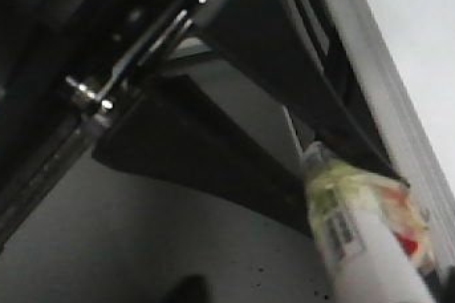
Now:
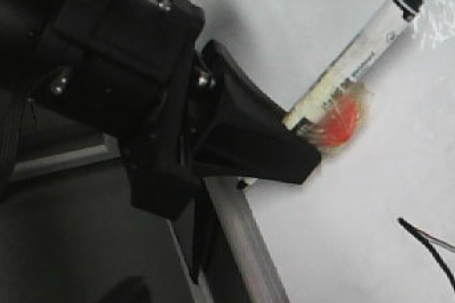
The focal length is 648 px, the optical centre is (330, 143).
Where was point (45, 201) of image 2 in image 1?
hidden
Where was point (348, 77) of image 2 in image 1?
moved
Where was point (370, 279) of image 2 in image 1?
out of view
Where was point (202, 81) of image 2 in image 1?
moved
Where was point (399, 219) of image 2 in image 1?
out of view
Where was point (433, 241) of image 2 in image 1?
out of view
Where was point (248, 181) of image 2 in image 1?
hidden
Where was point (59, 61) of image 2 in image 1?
moved
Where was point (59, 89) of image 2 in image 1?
moved
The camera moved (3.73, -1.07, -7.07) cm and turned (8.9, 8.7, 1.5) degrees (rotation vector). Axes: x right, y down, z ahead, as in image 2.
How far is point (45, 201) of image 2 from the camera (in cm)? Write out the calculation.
Match in image 1: hidden, so can't triangulate
Estimated depth: about 132.8 cm
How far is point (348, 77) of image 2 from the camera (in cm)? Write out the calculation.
Match in image 1: it moved, so can't triangulate
Estimated depth: about 32.3 cm
